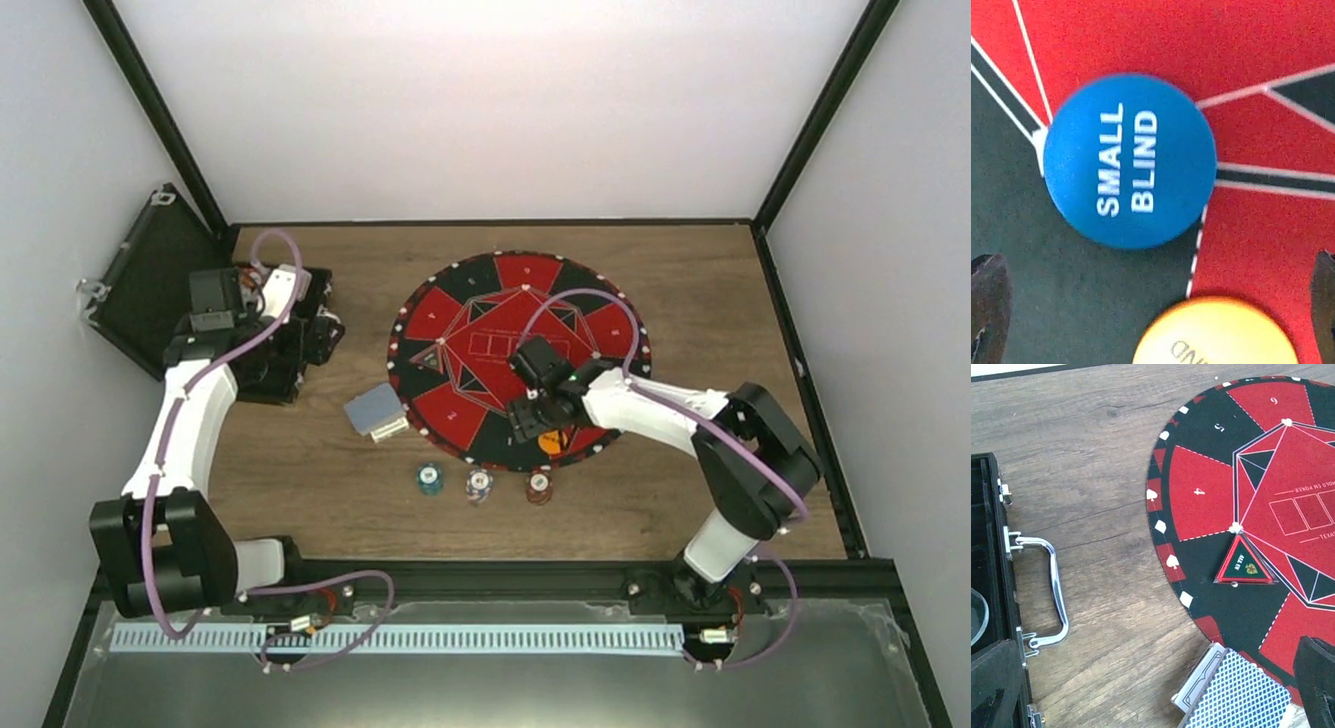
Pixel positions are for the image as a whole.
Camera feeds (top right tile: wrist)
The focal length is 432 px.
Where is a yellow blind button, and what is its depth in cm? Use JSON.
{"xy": [1216, 345], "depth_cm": 12.2}
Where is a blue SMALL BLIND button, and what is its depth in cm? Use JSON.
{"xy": [1130, 161], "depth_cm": 11.9}
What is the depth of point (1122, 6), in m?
0.12
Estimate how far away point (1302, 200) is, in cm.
12.3
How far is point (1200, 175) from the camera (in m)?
0.12
